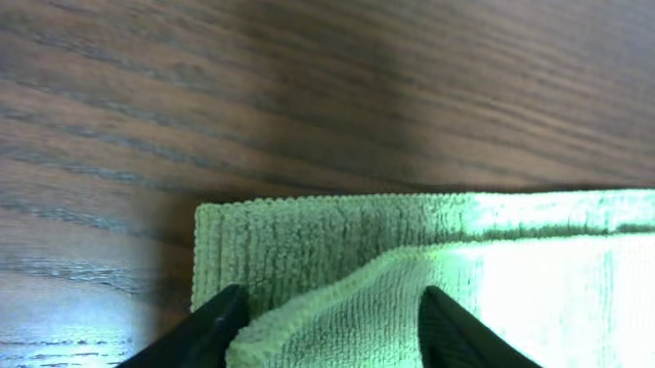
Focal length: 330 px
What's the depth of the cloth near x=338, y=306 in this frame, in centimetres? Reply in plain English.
From the viewpoint of this photo, the cloth near x=338, y=306 is 10.5cm away.

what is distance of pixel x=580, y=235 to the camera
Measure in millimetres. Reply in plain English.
Pixel x=580, y=235 appears at a camera distance of 146mm.

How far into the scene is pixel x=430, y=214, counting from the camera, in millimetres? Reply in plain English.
Measured from the camera, pixel x=430, y=214 is 123mm away.

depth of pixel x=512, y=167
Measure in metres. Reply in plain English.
In this image, the depth of pixel x=512, y=167 is roughly 0.143m.

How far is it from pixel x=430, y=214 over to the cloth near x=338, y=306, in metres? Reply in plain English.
The distance from pixel x=430, y=214 to the cloth near x=338, y=306 is 0.048m.

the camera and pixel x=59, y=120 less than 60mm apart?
no

